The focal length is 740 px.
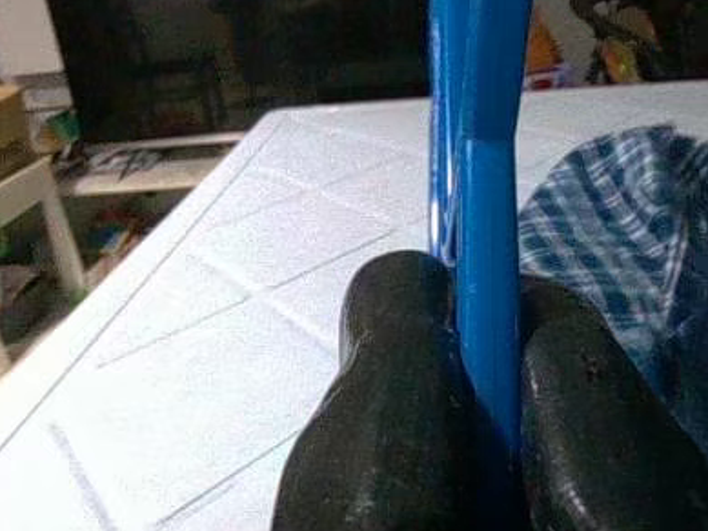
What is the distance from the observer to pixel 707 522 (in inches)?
2.23

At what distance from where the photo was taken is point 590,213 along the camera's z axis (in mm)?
305

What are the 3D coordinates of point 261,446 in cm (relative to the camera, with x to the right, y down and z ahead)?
(-3.5, 7.0, 29.2)

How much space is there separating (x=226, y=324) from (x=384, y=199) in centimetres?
19.9

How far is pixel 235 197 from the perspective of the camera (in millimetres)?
585

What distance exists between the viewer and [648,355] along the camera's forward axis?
0.227 metres

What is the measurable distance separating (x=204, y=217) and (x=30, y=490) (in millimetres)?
289

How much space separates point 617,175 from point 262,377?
0.181 metres

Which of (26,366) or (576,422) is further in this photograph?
(26,366)

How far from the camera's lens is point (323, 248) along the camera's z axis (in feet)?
1.547

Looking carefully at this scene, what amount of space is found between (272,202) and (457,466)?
50.9 centimetres

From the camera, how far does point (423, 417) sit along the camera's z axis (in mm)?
63

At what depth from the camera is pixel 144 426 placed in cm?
31.3

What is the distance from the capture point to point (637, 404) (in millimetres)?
63

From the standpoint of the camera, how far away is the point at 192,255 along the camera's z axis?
1.575 ft

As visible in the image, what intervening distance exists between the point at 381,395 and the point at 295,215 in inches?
18.48

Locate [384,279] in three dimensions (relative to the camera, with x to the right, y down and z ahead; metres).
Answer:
(0.004, 0.002, 0.088)

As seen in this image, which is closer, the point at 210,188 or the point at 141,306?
the point at 141,306

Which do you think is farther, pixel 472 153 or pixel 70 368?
pixel 70 368

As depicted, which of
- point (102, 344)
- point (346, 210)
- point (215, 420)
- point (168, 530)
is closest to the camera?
point (168, 530)

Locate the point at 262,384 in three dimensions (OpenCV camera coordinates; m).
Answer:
(-0.039, 0.052, 0.333)

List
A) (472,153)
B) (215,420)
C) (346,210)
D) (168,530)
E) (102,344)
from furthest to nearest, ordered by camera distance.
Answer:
1. (346,210)
2. (102,344)
3. (215,420)
4. (168,530)
5. (472,153)

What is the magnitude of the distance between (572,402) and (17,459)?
288 mm
